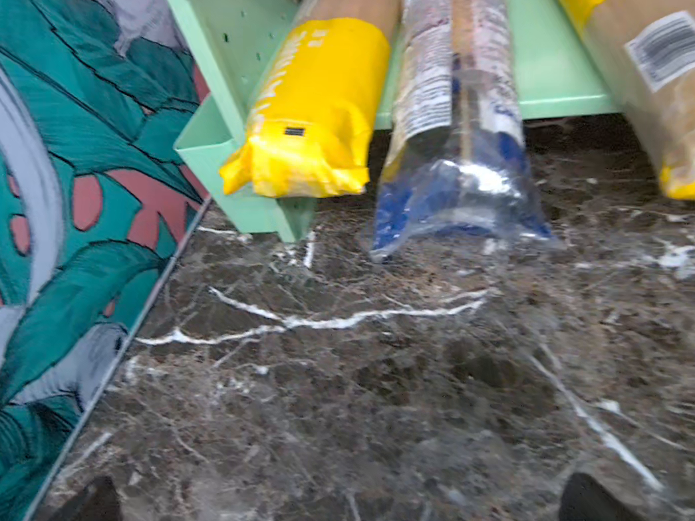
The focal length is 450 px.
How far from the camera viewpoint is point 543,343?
0.950ft

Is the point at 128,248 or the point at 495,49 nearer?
the point at 495,49

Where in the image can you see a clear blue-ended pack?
(461,134)

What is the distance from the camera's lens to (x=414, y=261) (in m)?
0.355

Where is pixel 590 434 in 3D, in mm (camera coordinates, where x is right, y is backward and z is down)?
(133, -253, 89)

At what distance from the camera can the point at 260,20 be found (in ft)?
1.092

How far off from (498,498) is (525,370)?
0.237 feet

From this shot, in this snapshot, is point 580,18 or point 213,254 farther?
point 213,254

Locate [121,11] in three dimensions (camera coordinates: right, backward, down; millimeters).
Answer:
(-217, -417, -223)

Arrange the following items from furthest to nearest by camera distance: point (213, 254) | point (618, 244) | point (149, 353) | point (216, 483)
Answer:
point (213, 254) > point (149, 353) > point (618, 244) > point (216, 483)

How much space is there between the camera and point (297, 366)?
1.063 ft

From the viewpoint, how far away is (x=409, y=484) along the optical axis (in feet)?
0.855

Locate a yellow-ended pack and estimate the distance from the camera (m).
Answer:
[311, 112], 0.217 m

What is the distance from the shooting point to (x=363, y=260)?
36.8 cm

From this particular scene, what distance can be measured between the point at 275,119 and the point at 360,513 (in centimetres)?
20.6

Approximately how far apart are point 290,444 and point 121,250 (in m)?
0.259

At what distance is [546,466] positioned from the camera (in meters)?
0.249

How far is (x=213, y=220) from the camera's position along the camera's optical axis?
0.445 meters

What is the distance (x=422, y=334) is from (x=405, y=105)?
15.8cm
